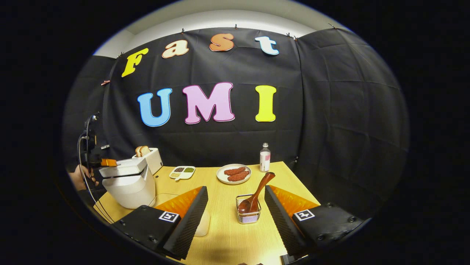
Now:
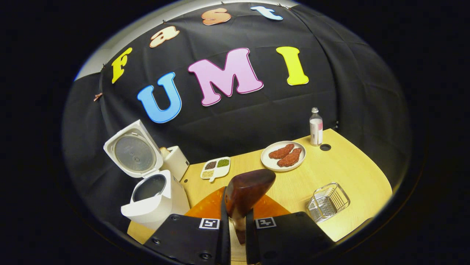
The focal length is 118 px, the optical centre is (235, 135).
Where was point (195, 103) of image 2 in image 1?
[180, 119]
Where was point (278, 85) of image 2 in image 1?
[247, 119]
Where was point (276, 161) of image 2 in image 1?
[227, 176]
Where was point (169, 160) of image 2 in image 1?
[148, 157]
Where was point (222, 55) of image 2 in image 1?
[211, 85]
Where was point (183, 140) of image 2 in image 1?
[163, 145]
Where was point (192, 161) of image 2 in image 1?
[165, 163]
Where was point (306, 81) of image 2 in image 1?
[272, 119]
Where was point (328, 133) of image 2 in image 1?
[277, 164]
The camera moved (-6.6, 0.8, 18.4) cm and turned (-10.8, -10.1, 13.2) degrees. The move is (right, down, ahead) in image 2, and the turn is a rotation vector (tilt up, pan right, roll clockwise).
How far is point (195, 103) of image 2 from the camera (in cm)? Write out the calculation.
Match in image 1: (180, 119)
Lens distortion: too large to triangulate
Depth by eye: about 61.8 cm
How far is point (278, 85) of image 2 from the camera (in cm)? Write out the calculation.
Match in image 1: (247, 119)
Lens distortion: too large to triangulate
Depth by eye: about 58.3 cm
